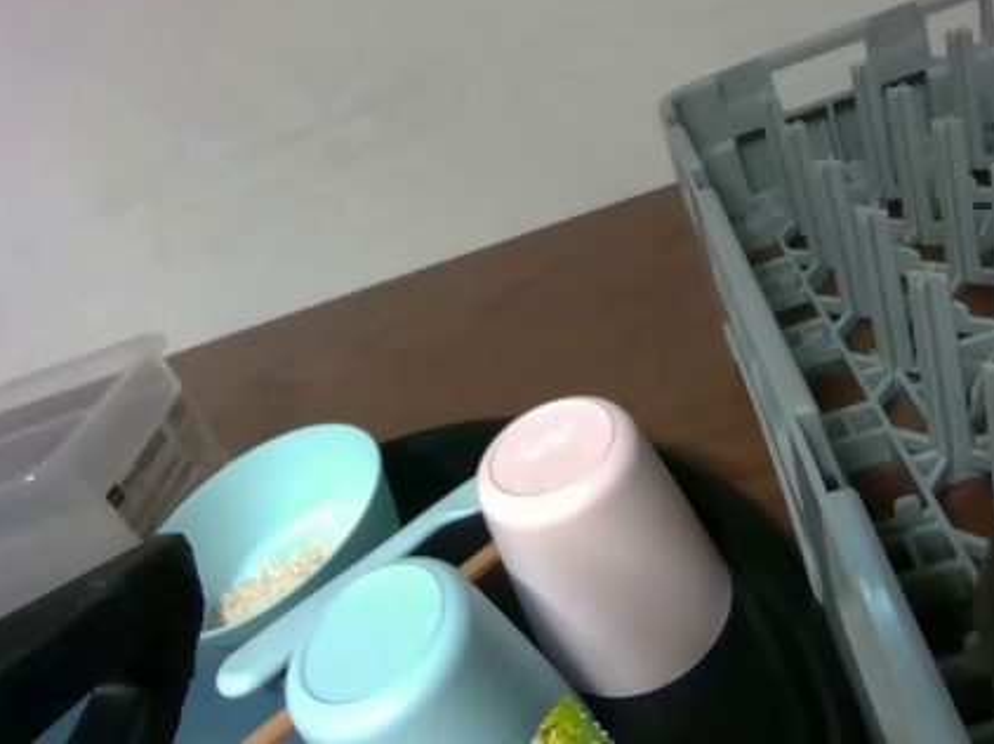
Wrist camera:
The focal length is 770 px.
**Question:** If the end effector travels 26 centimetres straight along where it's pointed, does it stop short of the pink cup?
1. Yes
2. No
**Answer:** 2

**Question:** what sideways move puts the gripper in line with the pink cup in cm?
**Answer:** right by 0.9 centimetres

